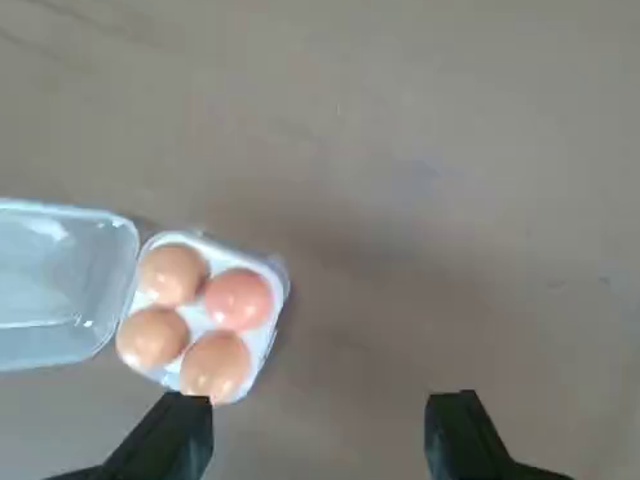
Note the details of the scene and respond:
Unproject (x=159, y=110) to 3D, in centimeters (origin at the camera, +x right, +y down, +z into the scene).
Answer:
(-11.3, -9.2, 36.3)

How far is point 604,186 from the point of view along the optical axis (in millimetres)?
325

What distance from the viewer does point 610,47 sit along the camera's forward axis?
1.026 feet

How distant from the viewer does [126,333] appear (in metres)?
0.329

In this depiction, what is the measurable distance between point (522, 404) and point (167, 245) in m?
0.273

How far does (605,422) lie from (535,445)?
0.172 ft

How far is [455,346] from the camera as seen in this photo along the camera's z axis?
0.354m

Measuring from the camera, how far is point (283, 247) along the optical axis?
36.3cm

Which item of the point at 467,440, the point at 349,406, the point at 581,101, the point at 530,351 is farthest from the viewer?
the point at 349,406

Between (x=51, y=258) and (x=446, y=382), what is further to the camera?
(x=446, y=382)

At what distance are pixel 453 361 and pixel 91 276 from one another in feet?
0.851

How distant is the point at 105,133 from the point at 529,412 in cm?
36.8

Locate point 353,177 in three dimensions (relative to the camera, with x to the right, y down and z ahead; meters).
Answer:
(0.024, -0.043, 0.349)

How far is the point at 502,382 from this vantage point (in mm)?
352

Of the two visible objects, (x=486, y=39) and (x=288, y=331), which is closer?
(x=486, y=39)

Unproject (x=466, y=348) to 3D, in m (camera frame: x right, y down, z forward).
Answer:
(0.105, 0.078, 0.353)

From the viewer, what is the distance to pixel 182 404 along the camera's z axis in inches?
4.88

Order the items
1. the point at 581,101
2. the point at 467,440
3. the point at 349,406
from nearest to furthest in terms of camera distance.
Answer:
the point at 467,440 → the point at 581,101 → the point at 349,406

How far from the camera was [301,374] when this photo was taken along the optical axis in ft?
1.226

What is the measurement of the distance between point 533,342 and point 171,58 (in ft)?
1.063

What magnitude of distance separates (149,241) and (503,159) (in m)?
0.244

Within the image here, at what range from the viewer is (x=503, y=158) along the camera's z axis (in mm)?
332
